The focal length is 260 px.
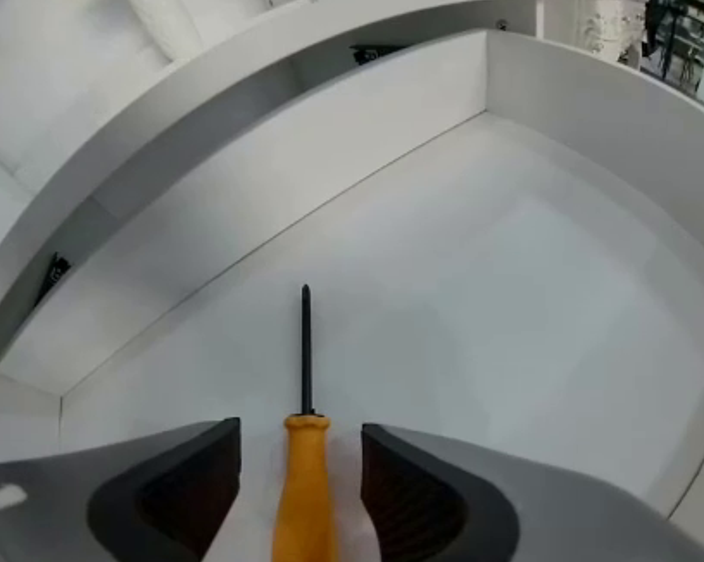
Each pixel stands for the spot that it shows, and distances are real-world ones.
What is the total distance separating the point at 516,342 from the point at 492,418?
0.039 metres

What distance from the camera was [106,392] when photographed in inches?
5.70

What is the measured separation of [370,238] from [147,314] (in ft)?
0.602

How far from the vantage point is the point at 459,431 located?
108 mm

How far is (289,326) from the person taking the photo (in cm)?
15.2

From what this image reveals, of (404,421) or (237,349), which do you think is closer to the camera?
(404,421)

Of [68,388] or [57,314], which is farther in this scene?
[68,388]

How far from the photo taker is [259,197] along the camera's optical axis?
169 millimetres

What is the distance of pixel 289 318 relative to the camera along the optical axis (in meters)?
0.155

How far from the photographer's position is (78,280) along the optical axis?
0.117 m

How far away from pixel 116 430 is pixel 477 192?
317 millimetres

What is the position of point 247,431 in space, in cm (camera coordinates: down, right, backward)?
(8.2, -5.4, -12.0)

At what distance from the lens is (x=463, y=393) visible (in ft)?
0.381

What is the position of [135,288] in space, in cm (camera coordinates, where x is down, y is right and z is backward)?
(0.4, -15.7, -15.0)

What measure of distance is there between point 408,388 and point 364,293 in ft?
0.193

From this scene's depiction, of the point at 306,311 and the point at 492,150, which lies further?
the point at 492,150

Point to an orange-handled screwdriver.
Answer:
(306, 514)

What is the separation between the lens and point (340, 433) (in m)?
0.115
